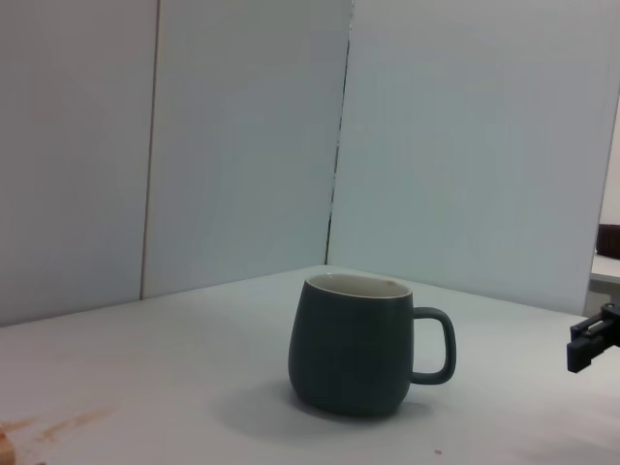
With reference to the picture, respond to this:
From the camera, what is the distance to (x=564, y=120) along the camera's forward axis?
2.629ft

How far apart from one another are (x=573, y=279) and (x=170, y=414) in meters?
0.63

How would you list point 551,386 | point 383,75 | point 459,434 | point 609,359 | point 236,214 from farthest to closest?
1. point 383,75
2. point 236,214
3. point 609,359
4. point 551,386
5. point 459,434

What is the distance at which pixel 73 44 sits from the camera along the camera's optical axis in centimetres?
54.1

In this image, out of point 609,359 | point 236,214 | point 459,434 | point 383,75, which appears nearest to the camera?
point 459,434

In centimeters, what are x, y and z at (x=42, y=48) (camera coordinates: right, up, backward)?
(-22.7, 16.2, -51.9)

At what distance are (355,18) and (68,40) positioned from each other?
53.1 cm

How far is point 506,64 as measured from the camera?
32.75 inches

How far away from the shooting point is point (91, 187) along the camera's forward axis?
585 millimetres

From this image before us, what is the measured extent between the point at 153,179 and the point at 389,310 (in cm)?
34.9

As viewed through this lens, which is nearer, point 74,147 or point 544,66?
point 74,147

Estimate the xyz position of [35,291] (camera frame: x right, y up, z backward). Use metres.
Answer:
(-0.250, -0.052, -0.556)

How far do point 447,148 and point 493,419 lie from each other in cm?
53.2

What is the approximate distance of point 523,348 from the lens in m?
0.63

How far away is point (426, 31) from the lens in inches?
34.89

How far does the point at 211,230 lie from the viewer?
2.451 feet

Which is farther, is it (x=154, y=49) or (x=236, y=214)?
(x=236, y=214)

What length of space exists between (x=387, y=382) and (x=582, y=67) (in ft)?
1.91

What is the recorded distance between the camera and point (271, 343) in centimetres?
56.0

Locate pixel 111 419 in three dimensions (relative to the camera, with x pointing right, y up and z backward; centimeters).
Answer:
(-12.2, -11.8, -38.1)

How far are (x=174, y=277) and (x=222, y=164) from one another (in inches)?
6.04

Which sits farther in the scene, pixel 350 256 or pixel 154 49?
pixel 350 256

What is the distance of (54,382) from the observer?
43.2cm
